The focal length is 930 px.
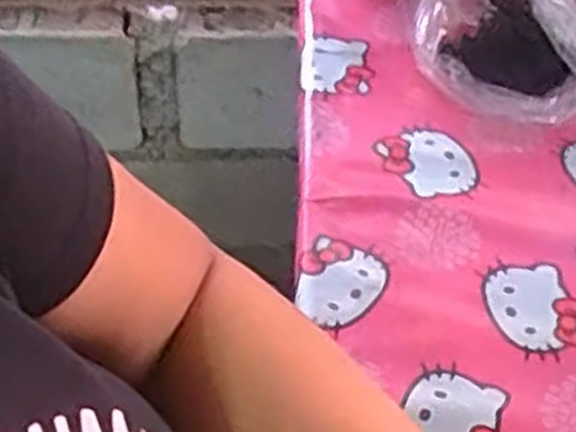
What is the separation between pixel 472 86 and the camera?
81.5cm

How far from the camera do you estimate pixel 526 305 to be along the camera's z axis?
693mm

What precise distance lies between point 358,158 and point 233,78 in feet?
1.689

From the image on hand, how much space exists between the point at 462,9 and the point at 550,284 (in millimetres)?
280

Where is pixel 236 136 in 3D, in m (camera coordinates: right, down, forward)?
(-0.074, -0.116, 1.353)

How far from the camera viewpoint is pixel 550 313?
68.8cm

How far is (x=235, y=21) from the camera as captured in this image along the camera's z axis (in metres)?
1.202

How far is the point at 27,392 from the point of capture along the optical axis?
27.0 centimetres

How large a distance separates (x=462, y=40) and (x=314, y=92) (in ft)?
0.473

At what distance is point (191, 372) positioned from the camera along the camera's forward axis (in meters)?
0.372

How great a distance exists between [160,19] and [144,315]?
89.7 centimetres

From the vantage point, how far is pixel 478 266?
2.346 ft

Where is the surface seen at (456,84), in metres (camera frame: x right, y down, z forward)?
(0.146, -0.115, 0.816)

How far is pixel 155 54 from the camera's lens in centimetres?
118.8

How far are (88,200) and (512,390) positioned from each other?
40.4 centimetres

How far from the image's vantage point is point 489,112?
0.814 meters

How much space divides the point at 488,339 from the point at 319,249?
0.144 meters

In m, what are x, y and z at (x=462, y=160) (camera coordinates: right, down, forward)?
(0.146, -0.046, 0.783)
